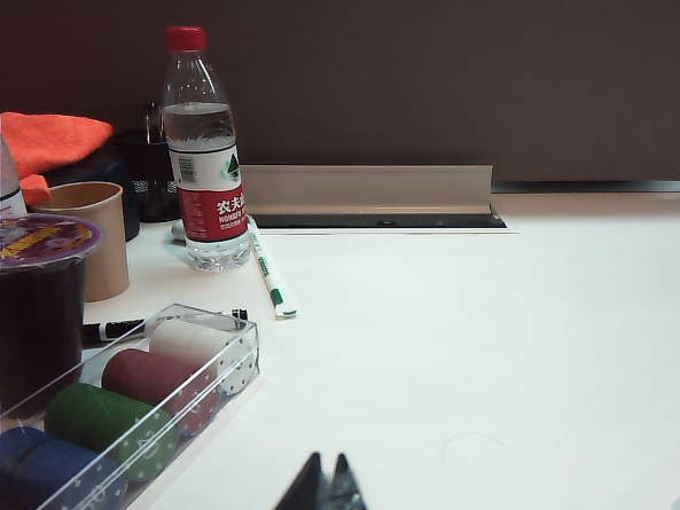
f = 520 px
Relative to the end effector, the box located at (77, 460) falls on the left.
Projected onto the approach axis, the distance from the fingertips to the box located at (77, 460) comes to 121 mm.
